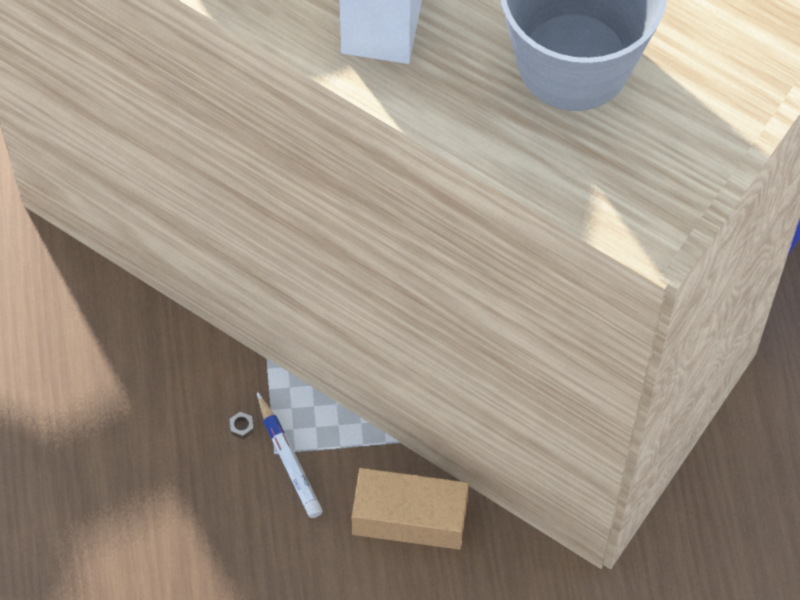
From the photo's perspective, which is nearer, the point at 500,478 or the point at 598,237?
the point at 598,237

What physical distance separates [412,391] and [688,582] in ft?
0.80

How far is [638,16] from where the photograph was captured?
1.45m

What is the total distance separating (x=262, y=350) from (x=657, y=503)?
0.31m

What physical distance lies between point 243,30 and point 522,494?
0.47m

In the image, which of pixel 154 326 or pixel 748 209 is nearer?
pixel 748 209

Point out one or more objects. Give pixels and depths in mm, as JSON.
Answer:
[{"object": "cup", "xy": [583, 39], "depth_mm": 1476}, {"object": "nut", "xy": [241, 418], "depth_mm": 1877}]

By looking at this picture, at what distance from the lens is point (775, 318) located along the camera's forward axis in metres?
1.92

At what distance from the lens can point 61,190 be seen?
6.150 ft

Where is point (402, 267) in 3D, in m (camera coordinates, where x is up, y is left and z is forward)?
(0.020, -0.002, 1.610)

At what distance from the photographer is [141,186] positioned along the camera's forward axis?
5.807 ft

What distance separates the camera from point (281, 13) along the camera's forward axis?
4.878 ft

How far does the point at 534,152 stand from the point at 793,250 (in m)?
0.54

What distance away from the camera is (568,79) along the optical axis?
1.41 meters

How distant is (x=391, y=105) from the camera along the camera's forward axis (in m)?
1.46

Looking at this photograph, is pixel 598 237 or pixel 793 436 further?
pixel 793 436

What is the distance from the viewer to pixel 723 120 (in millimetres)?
1459

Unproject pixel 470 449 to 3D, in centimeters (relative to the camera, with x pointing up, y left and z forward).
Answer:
(-10.3, -4.9, 179.8)
